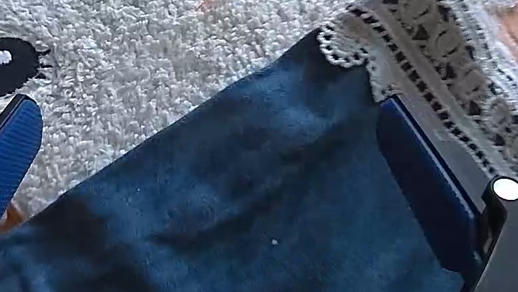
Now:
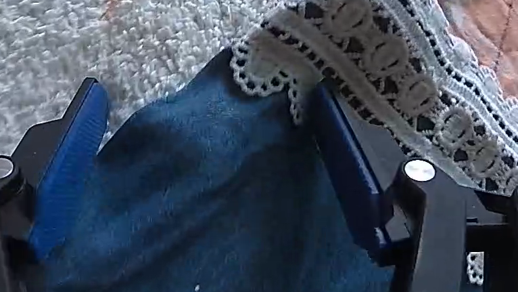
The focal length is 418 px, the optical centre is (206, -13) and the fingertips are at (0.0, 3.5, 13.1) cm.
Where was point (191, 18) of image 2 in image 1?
[275, 12]
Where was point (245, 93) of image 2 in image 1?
[330, 63]
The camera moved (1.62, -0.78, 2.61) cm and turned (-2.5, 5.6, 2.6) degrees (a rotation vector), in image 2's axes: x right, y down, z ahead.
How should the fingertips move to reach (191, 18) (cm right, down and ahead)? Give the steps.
Match in image 1: (275, 12)
Lens distortion: small
With the camera's turn undone = (275, 12) rotated by (2.5, -5.6, -2.6) degrees = (234, -9)
Shift in x = 234 - 191 = 43 px
Pixels from centre = 234 - 206 = 28 px
Depth = (focal length * move right - pixels from centre * move ahead) / shift = (418 * 1.62 - 28 * 2.61) / 43 = (677.16 - 73.08) / 43 = 604.08 / 43 = 14.0 cm
Right of the camera = (x - centre x) * depth / focal length = (191 - 206) * 14.0 / 418 = -0.5 cm
Down from the camera = (y - centre y) * depth / focal length = (18 - (-13)) * 14.0 / 418 = 1.0 cm
From the fingertips = (right, down, depth) - fingertips = (-0.5, 1.0, 14.0) - (0.0, 3.5, 13.1) = (-0.5, -2.5, 0.9) cm
Would the fingertips close on that exact spot? no
